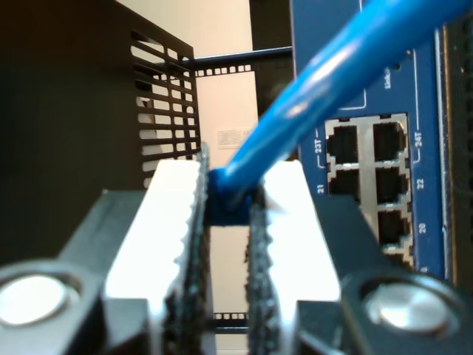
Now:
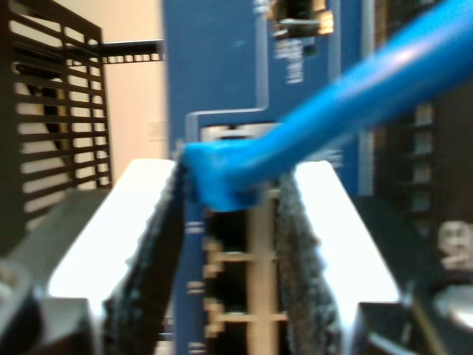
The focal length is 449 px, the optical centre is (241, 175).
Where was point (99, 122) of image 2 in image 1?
[192, 129]
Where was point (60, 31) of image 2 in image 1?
[164, 52]
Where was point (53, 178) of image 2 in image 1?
hidden
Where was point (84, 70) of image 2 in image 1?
[179, 84]
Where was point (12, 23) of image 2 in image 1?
[132, 48]
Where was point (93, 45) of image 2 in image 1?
[185, 61]
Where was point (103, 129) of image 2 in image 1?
[194, 135]
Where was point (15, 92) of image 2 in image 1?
[136, 105]
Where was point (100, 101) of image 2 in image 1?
[192, 111]
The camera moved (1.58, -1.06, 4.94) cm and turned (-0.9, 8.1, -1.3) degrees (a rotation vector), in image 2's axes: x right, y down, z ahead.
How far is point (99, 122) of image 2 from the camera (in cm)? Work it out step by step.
Same point in image 1: (192, 129)
Lens distortion: small
Without the rotation = (192, 129) rotated by (0.9, -8.1, 1.3) degrees = (127, 119)
Shift in x = 127 - 99 = 28 px
Pixels from centre = 127 - 241 = -114 px
Depth = (focal length * move right - pixels from centre * move ahead) / shift = (449 * 1.58 - (-114) * 4.94) / 28 = (709.42 - (-563.16)) / 28 = 1272.58 / 28 = 45.4 cm
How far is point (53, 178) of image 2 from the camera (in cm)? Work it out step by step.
Same point in image 1: hidden, so can't triangulate
Depth by eye ~ 35.0 cm
